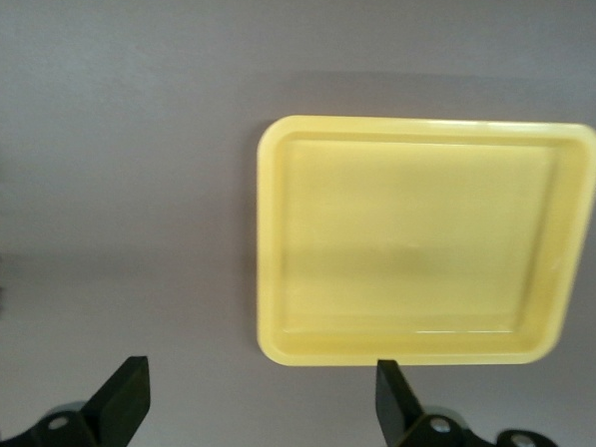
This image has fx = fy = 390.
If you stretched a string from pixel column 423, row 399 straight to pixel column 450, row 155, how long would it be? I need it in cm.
roughly 30.2 centimetres
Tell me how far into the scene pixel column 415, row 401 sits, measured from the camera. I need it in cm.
roughly 11.8 centimetres
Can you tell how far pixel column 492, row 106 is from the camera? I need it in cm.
roughly 38.6 centimetres
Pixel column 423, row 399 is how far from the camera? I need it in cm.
roughly 48.0 centimetres
